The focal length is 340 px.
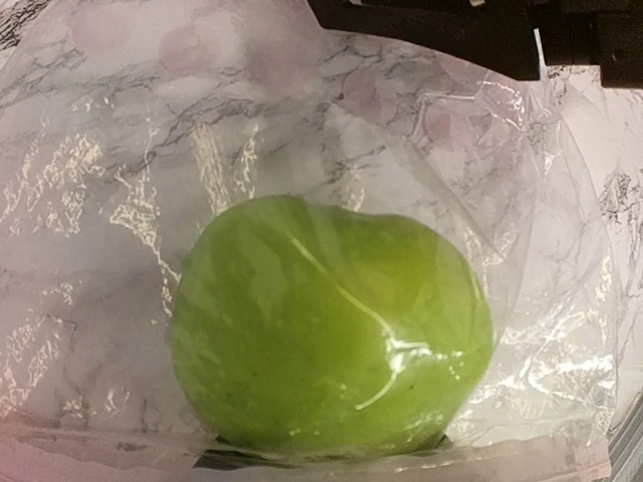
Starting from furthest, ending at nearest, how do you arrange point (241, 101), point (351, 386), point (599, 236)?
1. point (599, 236)
2. point (241, 101)
3. point (351, 386)

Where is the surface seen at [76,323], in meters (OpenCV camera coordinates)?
(-0.087, 0.026, 0.093)

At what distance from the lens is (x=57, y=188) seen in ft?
0.308

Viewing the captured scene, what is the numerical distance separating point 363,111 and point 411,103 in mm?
27

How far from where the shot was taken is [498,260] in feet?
0.499

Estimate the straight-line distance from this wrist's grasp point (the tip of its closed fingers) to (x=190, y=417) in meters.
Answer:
0.051

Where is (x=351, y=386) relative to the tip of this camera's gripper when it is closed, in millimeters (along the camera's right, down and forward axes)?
(4, -24, -25)

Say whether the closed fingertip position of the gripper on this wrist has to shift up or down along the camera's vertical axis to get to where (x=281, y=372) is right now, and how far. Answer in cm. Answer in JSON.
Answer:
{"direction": "up", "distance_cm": 2.6}

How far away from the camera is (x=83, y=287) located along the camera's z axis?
95mm

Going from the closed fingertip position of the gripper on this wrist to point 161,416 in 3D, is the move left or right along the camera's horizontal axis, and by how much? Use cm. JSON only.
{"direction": "left", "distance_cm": 6.0}

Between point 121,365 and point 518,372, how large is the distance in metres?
0.168

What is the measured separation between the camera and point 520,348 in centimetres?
14.3

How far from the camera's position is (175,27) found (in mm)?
111

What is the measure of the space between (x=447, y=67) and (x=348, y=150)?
0.082 meters

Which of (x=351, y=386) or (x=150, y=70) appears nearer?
(x=351, y=386)

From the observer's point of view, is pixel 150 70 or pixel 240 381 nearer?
pixel 240 381

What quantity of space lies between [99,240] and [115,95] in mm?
55

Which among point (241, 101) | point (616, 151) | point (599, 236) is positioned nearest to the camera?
point (241, 101)

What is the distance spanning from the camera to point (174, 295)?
10.5 cm

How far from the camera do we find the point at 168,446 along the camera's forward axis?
99 mm

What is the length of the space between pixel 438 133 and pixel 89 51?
0.519 ft

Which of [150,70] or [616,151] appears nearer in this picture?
[150,70]

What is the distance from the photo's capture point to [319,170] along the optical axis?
126mm

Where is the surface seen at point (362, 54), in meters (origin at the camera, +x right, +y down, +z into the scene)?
(0.016, -0.088, 0.137)

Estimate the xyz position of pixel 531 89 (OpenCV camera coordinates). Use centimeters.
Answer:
(13.4, -10.4, 17.8)

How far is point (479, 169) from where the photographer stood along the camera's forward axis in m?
0.153
